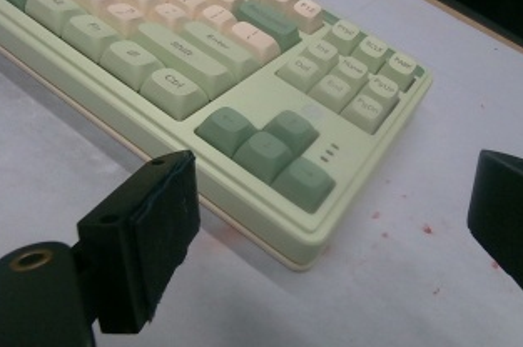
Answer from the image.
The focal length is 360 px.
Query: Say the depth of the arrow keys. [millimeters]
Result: About 138 mm from the camera.
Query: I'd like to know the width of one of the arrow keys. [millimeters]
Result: That'd be about 17 mm.
